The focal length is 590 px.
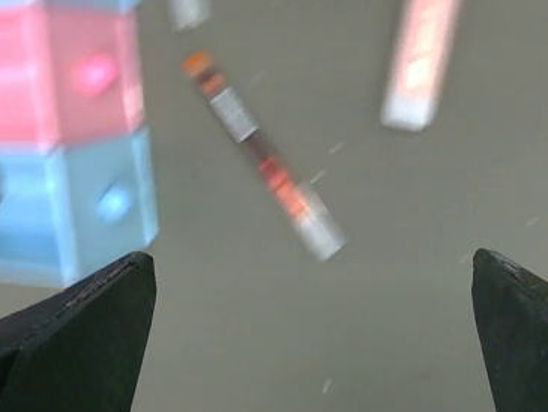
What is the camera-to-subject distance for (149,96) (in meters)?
0.367

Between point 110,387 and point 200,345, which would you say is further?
point 200,345

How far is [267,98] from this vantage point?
13.25 inches

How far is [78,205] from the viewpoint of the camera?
32.4 cm

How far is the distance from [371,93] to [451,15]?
0.057 metres

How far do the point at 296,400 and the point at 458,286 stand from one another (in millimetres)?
130

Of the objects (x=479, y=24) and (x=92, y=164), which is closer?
(x=479, y=24)

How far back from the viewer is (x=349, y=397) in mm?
358

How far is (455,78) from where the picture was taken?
29.4cm

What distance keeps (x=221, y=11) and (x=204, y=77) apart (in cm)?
3.9

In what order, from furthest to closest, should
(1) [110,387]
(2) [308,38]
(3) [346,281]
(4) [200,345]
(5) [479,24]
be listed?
(4) [200,345] → (3) [346,281] → (2) [308,38] → (5) [479,24] → (1) [110,387]

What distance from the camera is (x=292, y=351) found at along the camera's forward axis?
1.204ft

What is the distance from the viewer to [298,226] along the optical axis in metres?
0.346

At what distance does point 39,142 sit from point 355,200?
0.220m

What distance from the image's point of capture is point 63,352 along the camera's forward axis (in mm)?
101

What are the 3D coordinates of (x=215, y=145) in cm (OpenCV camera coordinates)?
(-3.5, -3.7, 35.6)

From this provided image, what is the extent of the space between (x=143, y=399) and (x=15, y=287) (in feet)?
0.422

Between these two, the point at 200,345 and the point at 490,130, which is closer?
the point at 490,130

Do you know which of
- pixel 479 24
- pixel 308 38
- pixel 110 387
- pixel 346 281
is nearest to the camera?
pixel 110 387

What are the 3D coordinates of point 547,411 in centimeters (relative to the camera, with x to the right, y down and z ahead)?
(4.8, 3.6, 10.0)

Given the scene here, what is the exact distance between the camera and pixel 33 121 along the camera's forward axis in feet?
1.324

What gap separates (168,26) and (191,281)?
160mm

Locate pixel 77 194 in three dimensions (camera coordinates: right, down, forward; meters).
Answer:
(-0.106, -0.006, 0.322)
